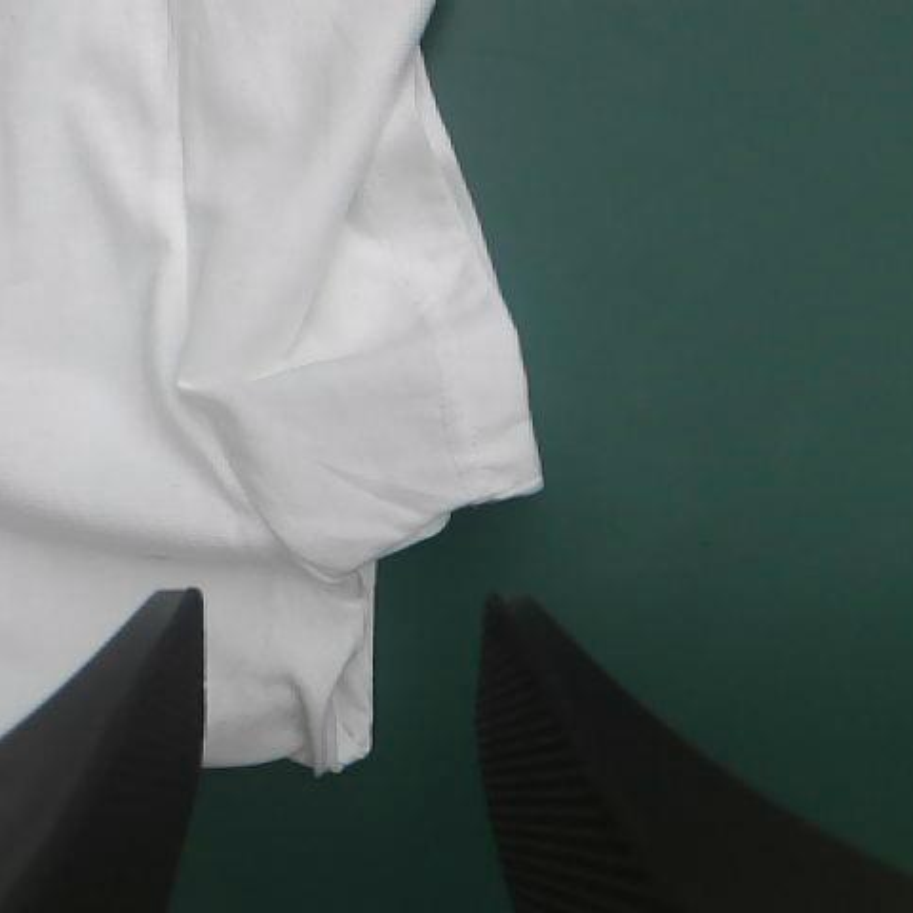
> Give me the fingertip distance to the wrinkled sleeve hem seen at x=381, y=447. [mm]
Around 127mm to the wrinkled sleeve hem seen at x=381, y=447.
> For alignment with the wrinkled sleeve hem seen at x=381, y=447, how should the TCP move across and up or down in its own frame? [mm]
The sideways and vertical offset from the gripper's axis to the wrinkled sleeve hem seen at x=381, y=447 is 12mm right and 22mm down.
